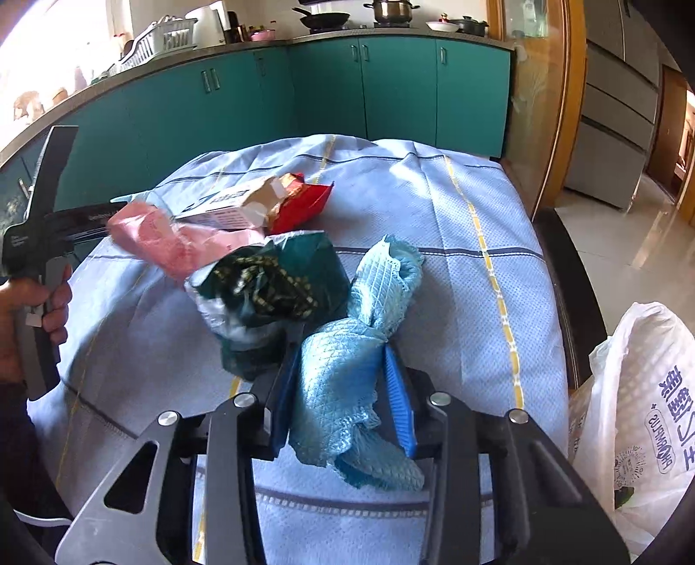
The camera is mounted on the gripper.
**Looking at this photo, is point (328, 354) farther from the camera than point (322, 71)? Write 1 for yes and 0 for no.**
0

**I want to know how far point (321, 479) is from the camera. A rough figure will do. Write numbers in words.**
Ten centimetres.

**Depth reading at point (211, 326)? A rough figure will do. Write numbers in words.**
Eleven centimetres.

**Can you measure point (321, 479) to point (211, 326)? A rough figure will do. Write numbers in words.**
Nine centimetres.

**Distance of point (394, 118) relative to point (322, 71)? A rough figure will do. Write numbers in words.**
Fifty-two centimetres.

